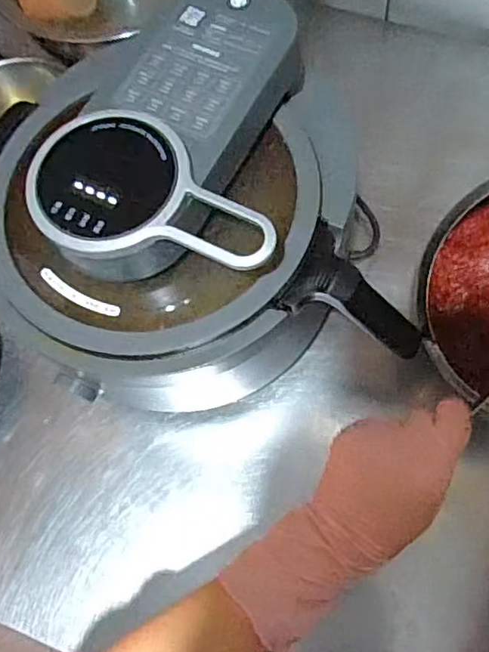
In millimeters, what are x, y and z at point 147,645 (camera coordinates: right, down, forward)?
(-56, 185, 344)

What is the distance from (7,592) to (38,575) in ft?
0.10

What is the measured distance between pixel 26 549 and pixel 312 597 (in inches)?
13.08

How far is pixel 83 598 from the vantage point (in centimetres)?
55.6

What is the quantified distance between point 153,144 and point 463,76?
546 millimetres

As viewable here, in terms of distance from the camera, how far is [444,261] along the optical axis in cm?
53.0

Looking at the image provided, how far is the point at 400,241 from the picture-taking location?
683mm

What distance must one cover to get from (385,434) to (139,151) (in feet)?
0.87

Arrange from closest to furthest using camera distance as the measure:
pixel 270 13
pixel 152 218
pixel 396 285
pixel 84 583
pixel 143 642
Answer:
1. pixel 143 642
2. pixel 152 218
3. pixel 270 13
4. pixel 84 583
5. pixel 396 285

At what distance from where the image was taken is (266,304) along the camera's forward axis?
1.484ft

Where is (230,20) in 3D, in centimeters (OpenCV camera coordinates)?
(-1.0, -24.6, 48.4)

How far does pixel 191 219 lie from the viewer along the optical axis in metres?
0.46

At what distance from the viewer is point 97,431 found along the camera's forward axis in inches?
23.98

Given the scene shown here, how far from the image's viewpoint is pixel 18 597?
56.3 cm

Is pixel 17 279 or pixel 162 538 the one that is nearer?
pixel 17 279

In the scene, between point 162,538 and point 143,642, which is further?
point 162,538

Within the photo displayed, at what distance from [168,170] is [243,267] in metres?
0.09

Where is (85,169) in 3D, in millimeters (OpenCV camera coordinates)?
(-114, -113, 438)

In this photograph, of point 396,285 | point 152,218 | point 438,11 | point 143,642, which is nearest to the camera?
point 143,642

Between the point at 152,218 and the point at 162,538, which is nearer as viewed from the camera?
the point at 152,218

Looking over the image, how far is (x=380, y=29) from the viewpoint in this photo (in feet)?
2.63

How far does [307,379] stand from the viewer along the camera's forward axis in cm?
61.7

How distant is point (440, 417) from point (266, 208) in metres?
0.22
